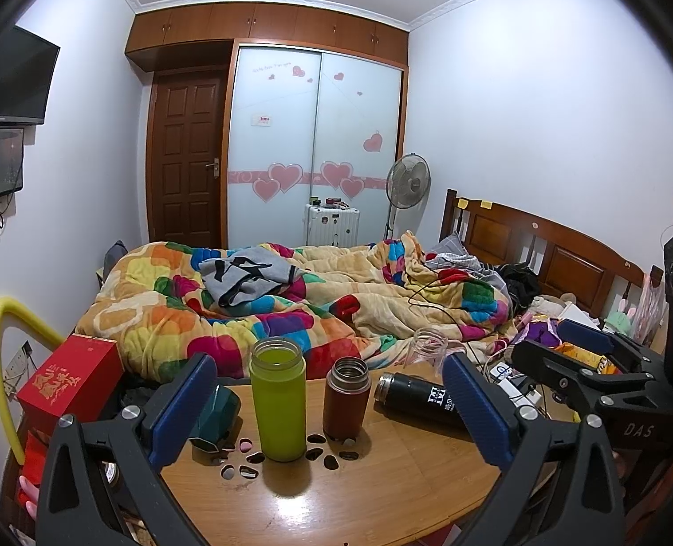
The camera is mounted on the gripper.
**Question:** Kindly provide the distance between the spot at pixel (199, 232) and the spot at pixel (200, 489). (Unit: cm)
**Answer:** 275.2cm

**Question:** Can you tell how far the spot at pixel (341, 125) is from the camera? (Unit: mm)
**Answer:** 2089mm

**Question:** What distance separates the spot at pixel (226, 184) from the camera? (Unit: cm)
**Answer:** 198.7cm

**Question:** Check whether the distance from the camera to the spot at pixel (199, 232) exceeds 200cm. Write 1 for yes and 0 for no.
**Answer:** 1

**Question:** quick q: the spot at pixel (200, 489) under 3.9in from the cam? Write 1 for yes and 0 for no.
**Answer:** 0

